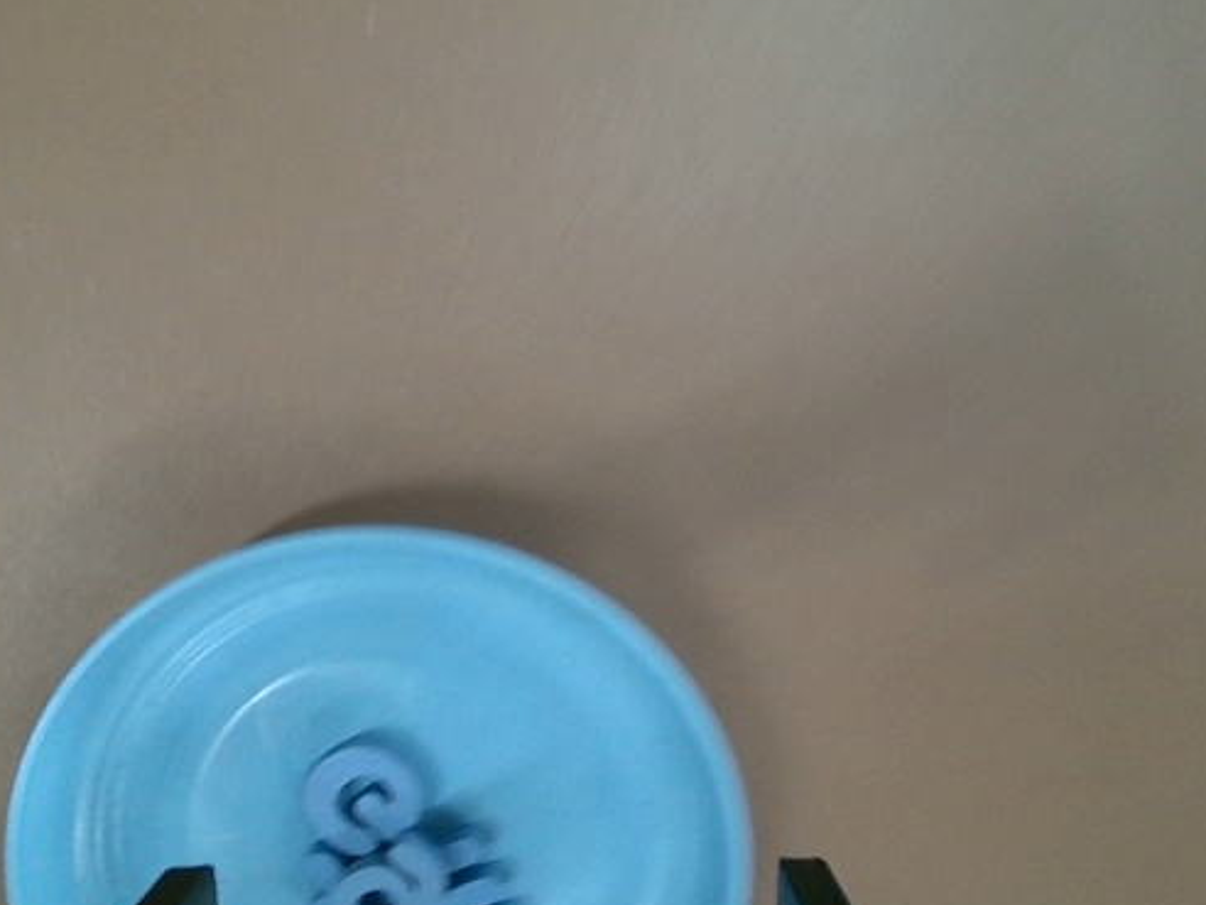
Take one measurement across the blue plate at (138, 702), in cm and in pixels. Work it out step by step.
Real size ≈ 19.5 cm
Edge pixels: (8, 822), (748, 822)
Size in the image = 748 - 8 = 740 px
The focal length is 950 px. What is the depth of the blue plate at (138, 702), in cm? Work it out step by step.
Depth = focal length * real size / size in the image = 950 * 19.5 / 740 = 25.0 cm
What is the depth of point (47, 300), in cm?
24.3
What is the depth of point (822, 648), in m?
0.274
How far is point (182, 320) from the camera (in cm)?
24.5
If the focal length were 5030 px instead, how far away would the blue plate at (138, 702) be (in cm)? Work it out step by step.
Depth = focal length * real size / size in the image = 5030 * 19.5 / 740 = 132.5 cm
